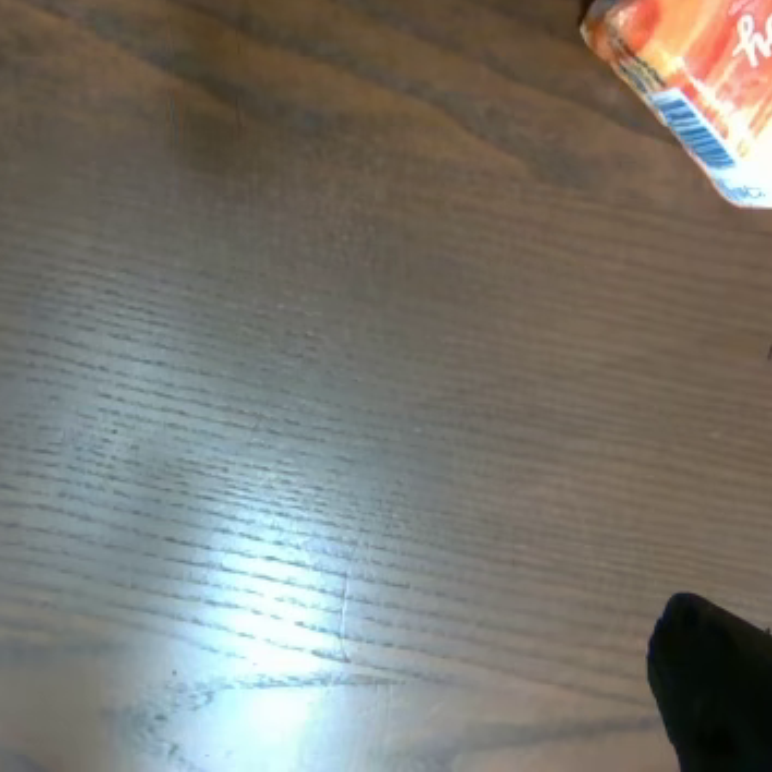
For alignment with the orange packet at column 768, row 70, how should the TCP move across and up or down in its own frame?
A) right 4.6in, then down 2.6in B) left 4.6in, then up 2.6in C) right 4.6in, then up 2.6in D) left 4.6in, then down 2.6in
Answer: C
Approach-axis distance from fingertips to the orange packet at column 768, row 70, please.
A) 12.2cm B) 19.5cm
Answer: A
